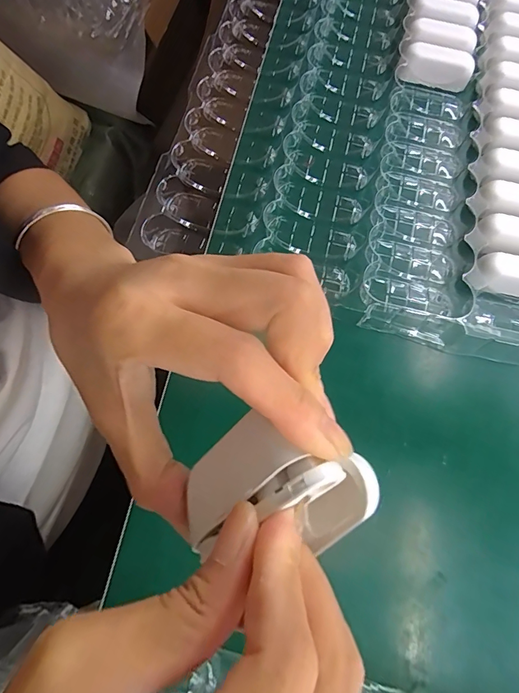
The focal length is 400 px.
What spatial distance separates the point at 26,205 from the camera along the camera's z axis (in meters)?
0.265

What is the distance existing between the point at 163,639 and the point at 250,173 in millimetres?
272

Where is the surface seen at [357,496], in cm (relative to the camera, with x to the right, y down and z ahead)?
(3.4, 4.7, 14.6)

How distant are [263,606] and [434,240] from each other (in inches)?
10.26

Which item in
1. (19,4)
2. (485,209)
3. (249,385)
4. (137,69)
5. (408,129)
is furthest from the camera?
(137,69)

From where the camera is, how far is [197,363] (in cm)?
13.2

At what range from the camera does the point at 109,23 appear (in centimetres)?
64.0

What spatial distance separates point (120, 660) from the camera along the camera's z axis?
4.78 inches

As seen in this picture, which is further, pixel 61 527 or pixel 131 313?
pixel 61 527

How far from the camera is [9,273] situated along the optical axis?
0.265m

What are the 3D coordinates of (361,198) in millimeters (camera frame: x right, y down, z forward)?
(81, -119, 290)

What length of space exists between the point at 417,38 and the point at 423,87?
41mm

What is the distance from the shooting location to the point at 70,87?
0.829 metres

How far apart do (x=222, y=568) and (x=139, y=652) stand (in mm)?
26

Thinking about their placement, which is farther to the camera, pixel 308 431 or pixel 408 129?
pixel 408 129

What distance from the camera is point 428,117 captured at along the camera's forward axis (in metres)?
0.300

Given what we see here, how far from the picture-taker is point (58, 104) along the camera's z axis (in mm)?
777

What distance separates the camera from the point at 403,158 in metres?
0.294

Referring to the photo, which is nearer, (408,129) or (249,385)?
(249,385)

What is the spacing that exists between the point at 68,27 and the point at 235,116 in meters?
0.619

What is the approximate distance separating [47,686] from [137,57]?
1018 mm

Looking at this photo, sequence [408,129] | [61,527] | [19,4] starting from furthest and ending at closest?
[19,4], [61,527], [408,129]

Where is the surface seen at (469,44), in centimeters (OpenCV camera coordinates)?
(18.4, -26.5, 28.7)
